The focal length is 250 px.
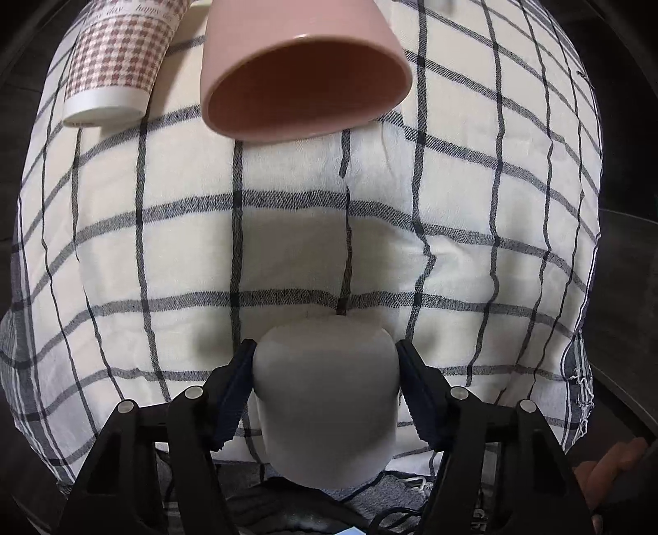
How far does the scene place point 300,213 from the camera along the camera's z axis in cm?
11.8

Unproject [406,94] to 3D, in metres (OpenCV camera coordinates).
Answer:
(0.029, -0.068, 0.070)

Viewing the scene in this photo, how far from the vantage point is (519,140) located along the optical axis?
0.373ft

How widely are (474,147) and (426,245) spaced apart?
2.71 inches

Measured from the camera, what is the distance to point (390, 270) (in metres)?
0.130

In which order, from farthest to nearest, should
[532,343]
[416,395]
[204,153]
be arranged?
[532,343] → [204,153] → [416,395]

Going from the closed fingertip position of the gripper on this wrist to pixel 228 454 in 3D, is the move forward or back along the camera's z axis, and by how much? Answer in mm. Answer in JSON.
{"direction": "forward", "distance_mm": 32}

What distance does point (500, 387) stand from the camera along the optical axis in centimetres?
17.1

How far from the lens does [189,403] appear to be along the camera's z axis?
6.5 centimetres

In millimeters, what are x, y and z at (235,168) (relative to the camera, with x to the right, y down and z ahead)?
(-44, -54, 109)

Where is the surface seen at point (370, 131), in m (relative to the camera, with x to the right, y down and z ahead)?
(0.022, -0.074, 0.109)

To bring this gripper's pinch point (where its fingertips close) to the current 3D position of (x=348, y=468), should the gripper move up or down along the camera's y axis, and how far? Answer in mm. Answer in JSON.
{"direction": "down", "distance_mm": 45}

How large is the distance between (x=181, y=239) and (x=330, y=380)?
0.100 metres

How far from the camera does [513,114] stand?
108 mm

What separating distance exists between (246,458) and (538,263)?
27.8cm

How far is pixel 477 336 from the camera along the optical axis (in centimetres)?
15.1

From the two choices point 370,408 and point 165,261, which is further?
point 165,261

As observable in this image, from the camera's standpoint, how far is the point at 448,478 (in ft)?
0.130

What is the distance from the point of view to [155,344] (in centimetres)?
12.9

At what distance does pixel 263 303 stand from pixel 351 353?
0.058 m

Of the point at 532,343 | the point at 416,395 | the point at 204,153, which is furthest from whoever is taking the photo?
the point at 532,343

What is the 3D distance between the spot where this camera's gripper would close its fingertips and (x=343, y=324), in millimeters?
29

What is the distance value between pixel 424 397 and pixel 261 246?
0.098 meters

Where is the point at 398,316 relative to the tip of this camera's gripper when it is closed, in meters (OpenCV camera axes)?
(0.041, -0.014, 0.008)

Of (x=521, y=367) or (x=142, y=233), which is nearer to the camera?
(x=142, y=233)

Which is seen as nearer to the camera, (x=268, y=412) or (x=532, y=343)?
(x=268, y=412)

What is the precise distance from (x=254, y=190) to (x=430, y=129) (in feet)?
0.327
